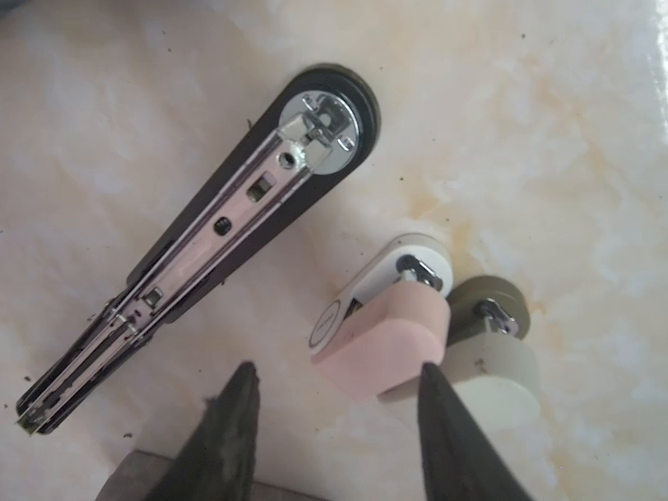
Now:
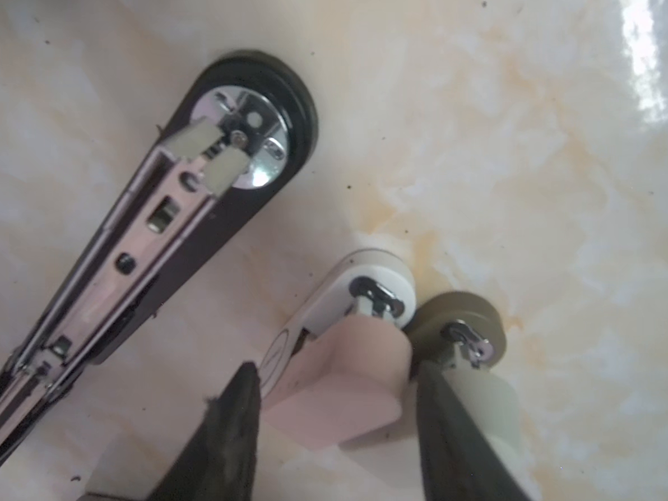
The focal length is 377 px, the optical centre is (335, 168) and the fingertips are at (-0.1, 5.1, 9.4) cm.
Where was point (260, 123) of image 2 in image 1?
[330, 123]
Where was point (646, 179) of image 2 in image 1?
[656, 184]
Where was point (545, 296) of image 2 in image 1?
[566, 284]
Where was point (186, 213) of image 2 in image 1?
[281, 185]
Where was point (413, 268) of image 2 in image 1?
[451, 252]
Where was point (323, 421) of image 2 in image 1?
[371, 369]
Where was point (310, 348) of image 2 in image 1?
[361, 311]
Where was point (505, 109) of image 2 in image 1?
[536, 120]
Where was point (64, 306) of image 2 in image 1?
[166, 260]
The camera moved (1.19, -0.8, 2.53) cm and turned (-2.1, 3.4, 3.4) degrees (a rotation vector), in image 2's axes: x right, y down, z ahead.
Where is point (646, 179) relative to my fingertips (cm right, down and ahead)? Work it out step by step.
Match in image 1: (656, 184)
Lens distortion: small
Without the rotation = (656, 184) rotated by (2.1, -3.4, -3.4) degrees = (619, 152)
Disparity in x = 619 − 646 = -27 px
Pixels from centre = 619 − 335 = 284 px
Depth = (focal length × move right − pixels from centre × move ahead) / disparity = (377 × 1.19 − 284 × 2.53) / (-27) = (448.63 − 718.52) / (-27) = -269.89 / (-27) = 10.0 cm
Right of the camera = (x − centre x) × depth / focal length = (646 − 335) × 10.0 / 377 = 8.2 cm
Down from the camera = (y − centre y) × depth / focal length = (179 − 168) × 10.0 / 377 = 0.3 cm
Offset = (right, down, depth) − fingertips = (8.2, 0.3, 10.0) − (-0.1, 5.1, 9.4) = (8.3, -4.8, 0.6) cm
Between the fingers? no
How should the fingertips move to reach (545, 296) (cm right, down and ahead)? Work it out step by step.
Match in image 1: (566, 284)
Lens distortion: small
Without the rotation = (566, 284) rotated by (2.1, -3.4, -3.4) degrees = (540, 253)
Disparity in y = 253 − 296 = -43 px
Pixels from centre = 253 − 168 = 85 px
Depth = (focal length × move down − pixels from centre × move ahead) / disparity = (377 × (-0.8) − 85 × 2.53) / (-43) = (-301.6 − 215.05) / (-43) = -516.65 / (-43) = 12.0 cm
Right of the camera ≈ 6.7 cm
Down from the camera ≈ 3.8 cm
Offset = (right, down, depth) − fingertips = (6.7, 3.8, 12.0) − (-0.1, 5.1, 9.4) = (6.8, -1.3, 2.6) cm
Between the fingers? no
